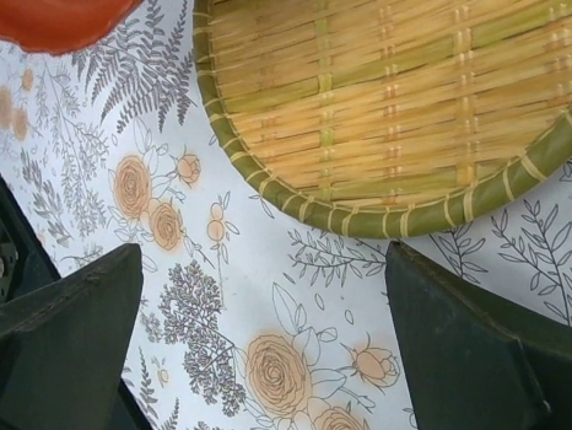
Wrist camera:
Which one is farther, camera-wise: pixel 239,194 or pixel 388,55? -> It's pixel 239,194.
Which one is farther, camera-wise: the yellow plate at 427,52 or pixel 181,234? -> It's pixel 181,234.
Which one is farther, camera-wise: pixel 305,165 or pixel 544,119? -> It's pixel 305,165.
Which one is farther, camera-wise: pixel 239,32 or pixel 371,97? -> It's pixel 239,32.
